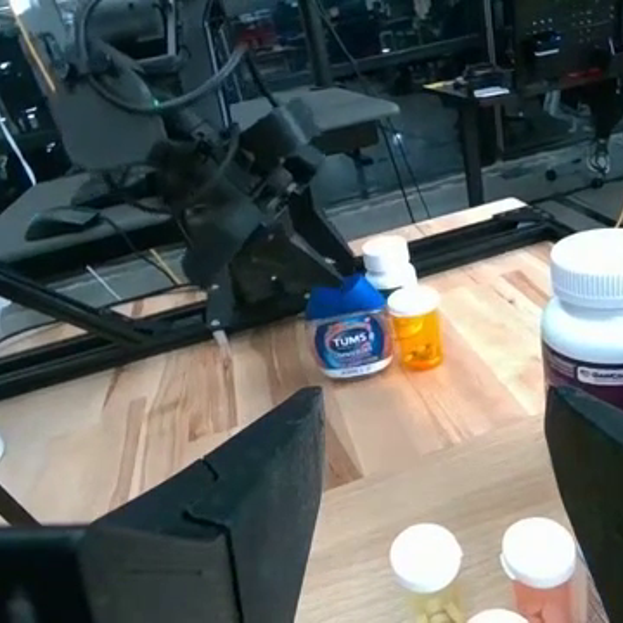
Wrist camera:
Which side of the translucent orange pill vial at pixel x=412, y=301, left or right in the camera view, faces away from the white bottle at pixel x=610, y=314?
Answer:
left
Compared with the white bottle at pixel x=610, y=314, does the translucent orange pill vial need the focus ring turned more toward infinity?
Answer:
yes
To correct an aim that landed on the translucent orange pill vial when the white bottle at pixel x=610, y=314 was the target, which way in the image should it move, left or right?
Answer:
right
